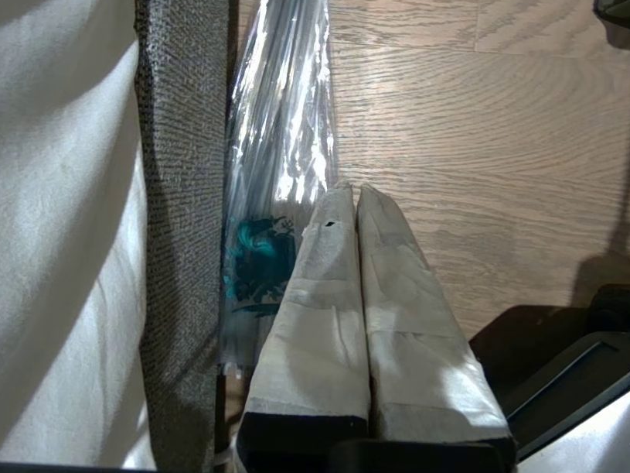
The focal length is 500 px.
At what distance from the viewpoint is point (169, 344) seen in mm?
314

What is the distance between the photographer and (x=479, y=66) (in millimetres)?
555

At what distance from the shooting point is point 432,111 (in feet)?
1.85

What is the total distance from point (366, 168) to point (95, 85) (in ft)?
1.31

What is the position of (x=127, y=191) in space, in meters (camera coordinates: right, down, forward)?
(-0.088, -0.021, 0.231)

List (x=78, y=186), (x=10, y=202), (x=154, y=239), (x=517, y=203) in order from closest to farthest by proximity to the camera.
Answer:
(x=10, y=202) → (x=78, y=186) → (x=154, y=239) → (x=517, y=203)

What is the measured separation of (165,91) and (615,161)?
0.51 meters

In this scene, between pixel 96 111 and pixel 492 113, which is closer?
pixel 96 111

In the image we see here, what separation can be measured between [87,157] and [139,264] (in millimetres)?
64

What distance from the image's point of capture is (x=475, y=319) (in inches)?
23.52

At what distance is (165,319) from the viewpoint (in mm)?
303

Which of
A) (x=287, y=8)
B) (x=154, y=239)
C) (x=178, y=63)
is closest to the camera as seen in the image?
(x=154, y=239)

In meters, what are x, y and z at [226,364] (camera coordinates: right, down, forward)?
(-0.092, 0.132, 0.521)

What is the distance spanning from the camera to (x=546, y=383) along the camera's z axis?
42.4 centimetres

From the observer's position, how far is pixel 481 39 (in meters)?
0.55

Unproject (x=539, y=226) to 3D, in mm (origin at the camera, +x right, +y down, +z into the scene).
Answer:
(256, -12, 580)

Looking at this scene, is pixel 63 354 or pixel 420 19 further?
pixel 420 19

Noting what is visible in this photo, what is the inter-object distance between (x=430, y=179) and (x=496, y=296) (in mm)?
158

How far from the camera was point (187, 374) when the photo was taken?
0.36 m

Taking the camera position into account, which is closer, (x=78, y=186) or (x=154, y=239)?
(x=78, y=186)

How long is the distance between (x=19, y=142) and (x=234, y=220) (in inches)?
13.48

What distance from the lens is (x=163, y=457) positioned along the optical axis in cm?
32.3

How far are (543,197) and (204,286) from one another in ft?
1.31
